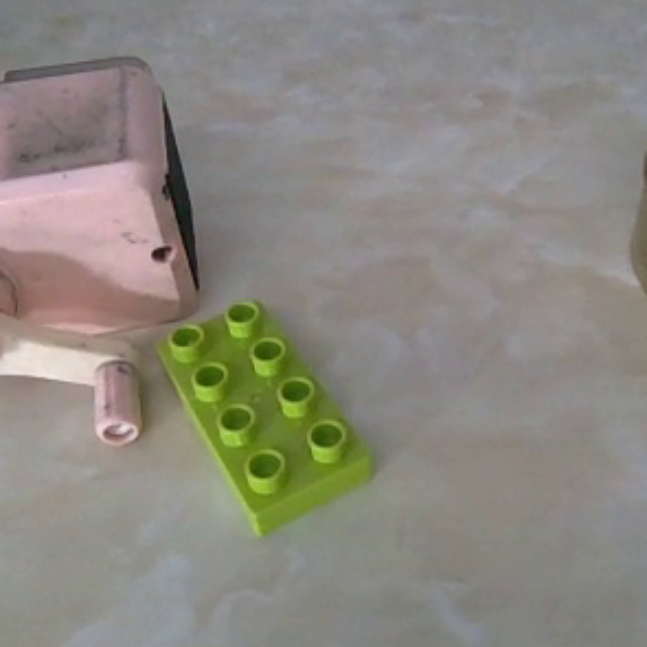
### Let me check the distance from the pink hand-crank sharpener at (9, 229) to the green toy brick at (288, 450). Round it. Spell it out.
nine centimetres

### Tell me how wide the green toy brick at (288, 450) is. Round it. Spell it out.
three centimetres

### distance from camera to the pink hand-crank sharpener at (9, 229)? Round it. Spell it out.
twenty-one centimetres

